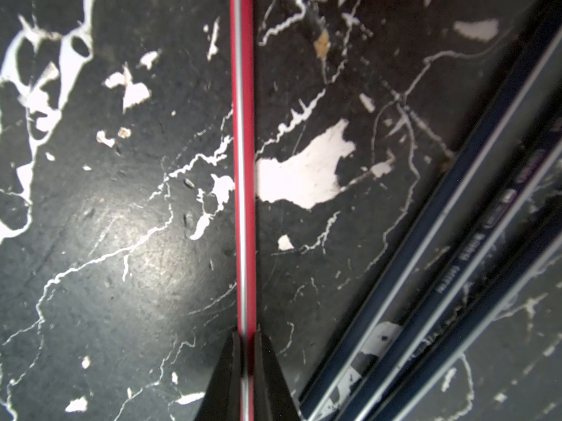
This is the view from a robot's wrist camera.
Counting only the direction the gripper points, the red pencil at [244, 182] is ahead of the jaw tips by 1.5 cm.
Relative to where the gripper currently aims, the red pencil at [244, 182] lies 0.2 cm left and 6.0 cm up.
